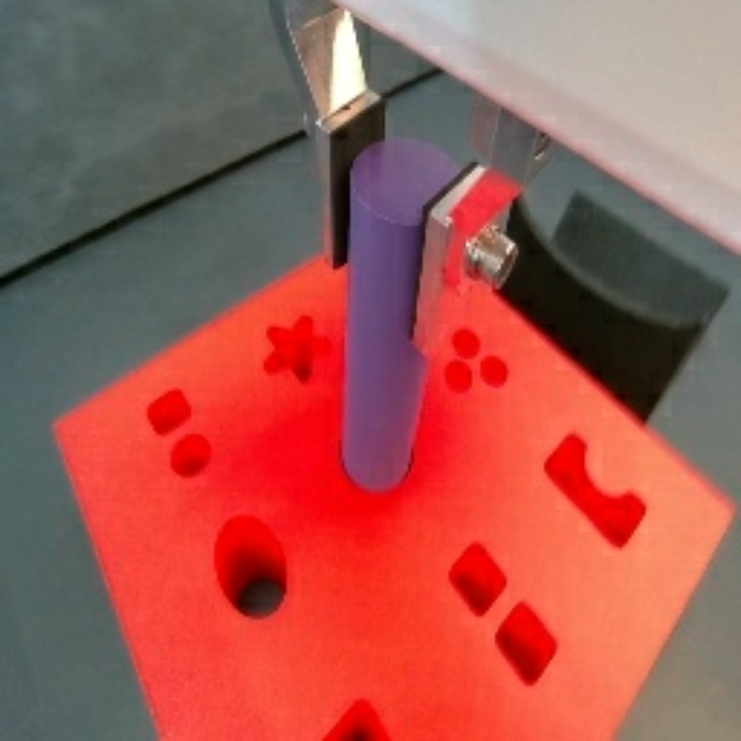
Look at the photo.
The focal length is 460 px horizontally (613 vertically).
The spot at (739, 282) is 0.0 cm above the table.
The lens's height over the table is 22.9 cm.
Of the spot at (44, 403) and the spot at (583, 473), the spot at (583, 473) is higher.
